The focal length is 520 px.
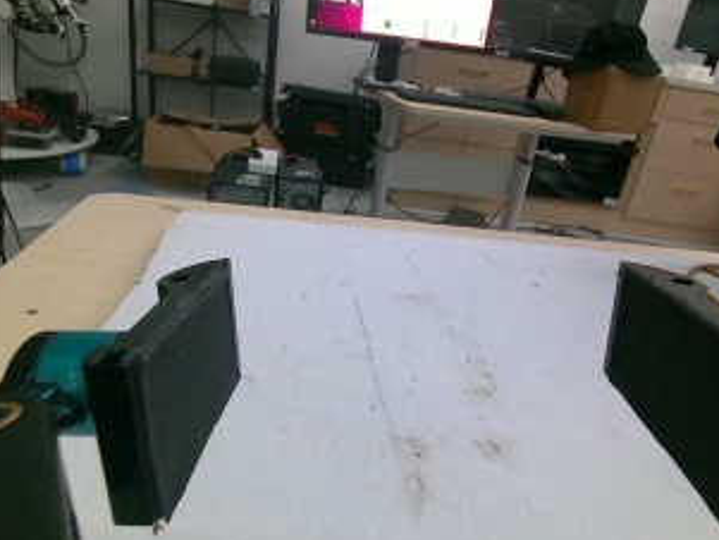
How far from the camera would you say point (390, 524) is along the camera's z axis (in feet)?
0.58

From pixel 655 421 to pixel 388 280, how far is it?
271 millimetres

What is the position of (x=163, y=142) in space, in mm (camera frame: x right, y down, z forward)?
(-932, -610, 2491)

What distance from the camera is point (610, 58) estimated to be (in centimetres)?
154.3

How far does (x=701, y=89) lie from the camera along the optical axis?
2605 millimetres

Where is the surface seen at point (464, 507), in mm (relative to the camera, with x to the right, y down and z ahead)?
(38, 86, 186)

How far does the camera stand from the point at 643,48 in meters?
1.56

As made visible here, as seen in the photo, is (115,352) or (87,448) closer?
(115,352)

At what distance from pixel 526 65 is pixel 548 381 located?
2629 mm

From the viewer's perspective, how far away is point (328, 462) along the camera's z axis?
199mm

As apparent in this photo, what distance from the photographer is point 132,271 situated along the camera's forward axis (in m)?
0.36

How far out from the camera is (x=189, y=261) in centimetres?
34.9

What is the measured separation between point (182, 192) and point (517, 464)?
246.5 centimetres

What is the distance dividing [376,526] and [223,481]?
56mm

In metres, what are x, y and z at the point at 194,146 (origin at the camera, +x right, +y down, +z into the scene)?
(-0.789, -0.591, 2.506)

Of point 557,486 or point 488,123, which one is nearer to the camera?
point 557,486

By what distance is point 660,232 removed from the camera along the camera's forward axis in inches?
114.68

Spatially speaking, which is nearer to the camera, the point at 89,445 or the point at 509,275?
the point at 89,445

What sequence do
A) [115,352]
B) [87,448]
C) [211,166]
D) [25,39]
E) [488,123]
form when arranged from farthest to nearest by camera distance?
[25,39] > [211,166] > [488,123] > [87,448] > [115,352]

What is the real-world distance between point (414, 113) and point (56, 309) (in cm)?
126.4

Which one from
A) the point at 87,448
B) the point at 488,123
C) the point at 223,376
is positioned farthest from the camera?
the point at 488,123

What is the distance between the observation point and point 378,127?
2729 mm

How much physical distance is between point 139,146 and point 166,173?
367mm
